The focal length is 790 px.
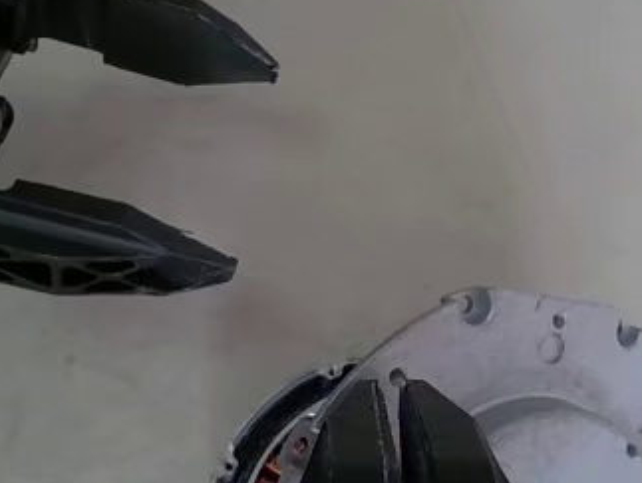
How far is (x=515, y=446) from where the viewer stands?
0.379 ft

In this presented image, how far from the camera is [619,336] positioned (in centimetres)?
12.5

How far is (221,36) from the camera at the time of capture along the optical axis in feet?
0.705

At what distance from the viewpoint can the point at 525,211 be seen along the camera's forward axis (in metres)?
0.252

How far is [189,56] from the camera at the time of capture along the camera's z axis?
0.220 m

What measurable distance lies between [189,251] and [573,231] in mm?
131

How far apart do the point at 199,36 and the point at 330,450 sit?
16.0 centimetres

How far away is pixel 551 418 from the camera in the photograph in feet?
0.379

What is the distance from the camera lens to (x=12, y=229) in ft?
0.539

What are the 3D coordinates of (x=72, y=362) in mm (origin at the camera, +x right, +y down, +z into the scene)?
(-69, 34, 213)

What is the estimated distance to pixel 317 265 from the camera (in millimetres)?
233

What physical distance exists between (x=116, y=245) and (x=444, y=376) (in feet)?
0.277

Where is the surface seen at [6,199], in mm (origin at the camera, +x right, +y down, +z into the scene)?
(-66, -9, 164)

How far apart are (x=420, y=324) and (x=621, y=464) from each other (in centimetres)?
4.1

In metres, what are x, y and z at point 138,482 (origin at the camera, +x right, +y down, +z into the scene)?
(-0.048, 0.063, 0.199)

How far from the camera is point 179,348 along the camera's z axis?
0.218 meters

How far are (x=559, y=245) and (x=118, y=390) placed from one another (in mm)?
140

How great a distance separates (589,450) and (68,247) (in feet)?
0.366
